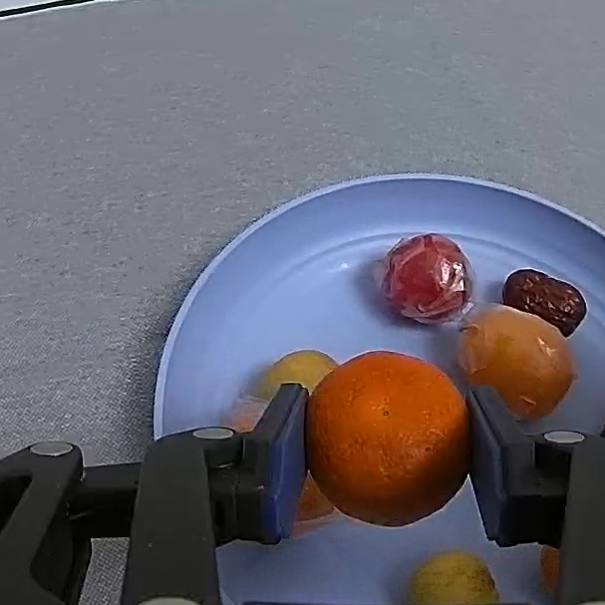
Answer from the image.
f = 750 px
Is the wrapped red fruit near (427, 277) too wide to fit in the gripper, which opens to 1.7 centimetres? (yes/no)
Yes.

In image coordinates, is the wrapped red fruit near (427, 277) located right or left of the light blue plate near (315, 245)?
Right.

